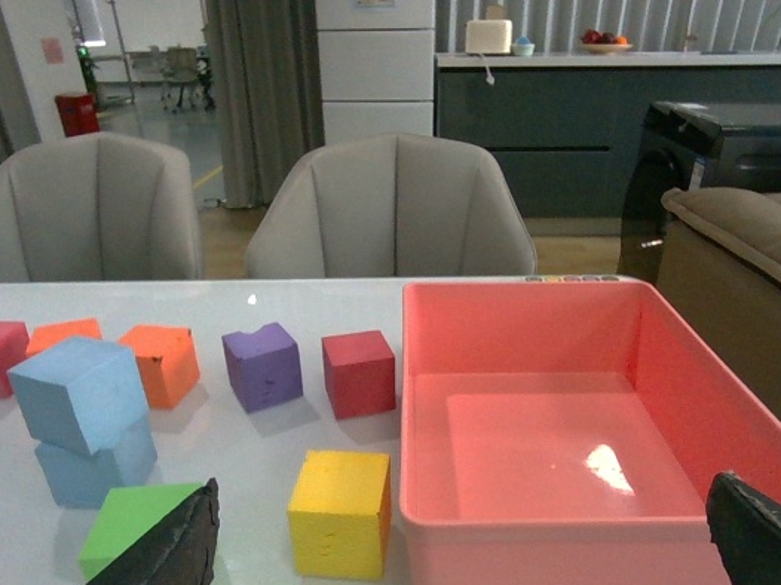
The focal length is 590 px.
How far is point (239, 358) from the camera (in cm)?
55.2
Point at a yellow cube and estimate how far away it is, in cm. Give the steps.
Location: (342, 512)
Opposite edges: (334, 578), (343, 449)
Size in pixels = sqrt((343 - 334)^2 + (578 - 449)^2) = 129 px
True size ≈ 8.8 cm
Distance from the camera = focal length * true size / size in pixels = 590 * 8.8 / 129 = 40.2 cm
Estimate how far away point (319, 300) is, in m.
0.821
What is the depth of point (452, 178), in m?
1.006
